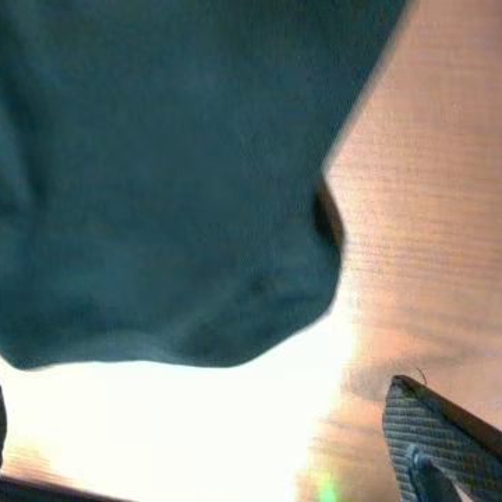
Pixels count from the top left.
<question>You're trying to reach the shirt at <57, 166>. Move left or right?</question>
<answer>left</answer>
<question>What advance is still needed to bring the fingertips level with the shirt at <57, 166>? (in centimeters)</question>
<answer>approx. 14.2 centimetres</answer>
